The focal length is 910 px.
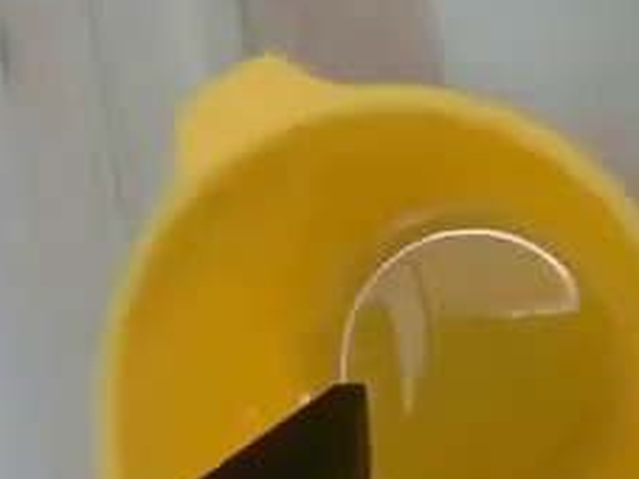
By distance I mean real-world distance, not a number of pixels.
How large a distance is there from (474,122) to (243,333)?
0.047 meters

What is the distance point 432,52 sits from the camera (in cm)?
15.7

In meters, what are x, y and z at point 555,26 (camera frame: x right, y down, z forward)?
(0.039, -0.035, 0.148)

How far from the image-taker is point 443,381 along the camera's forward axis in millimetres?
146

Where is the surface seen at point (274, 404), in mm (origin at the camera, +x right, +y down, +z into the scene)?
(-6, 25, 141)

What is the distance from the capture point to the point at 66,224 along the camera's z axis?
7.32 inches

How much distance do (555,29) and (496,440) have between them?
0.068 metres

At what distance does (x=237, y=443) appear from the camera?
0.133 metres

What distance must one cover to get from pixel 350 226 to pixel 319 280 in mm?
11

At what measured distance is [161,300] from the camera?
122 mm

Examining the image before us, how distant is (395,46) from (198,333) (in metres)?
0.063

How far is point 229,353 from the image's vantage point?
133mm

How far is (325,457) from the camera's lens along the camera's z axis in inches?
3.29

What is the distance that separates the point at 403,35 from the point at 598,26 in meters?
0.034

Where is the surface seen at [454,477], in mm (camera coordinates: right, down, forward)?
(22, 38, 145)

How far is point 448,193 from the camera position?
136 mm

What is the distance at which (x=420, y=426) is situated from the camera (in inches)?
5.79

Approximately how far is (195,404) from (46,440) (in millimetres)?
69
